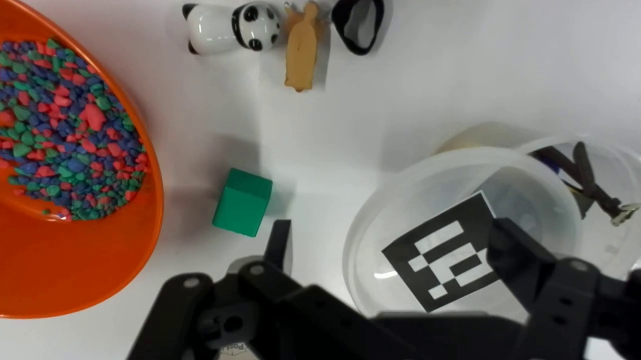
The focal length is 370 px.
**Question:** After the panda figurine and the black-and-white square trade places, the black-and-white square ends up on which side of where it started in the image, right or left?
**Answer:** left

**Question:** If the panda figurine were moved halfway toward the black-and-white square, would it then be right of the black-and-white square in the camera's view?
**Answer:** no

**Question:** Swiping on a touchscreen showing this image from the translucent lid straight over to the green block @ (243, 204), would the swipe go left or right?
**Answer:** left

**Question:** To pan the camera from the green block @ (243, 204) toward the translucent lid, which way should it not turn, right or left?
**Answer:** left

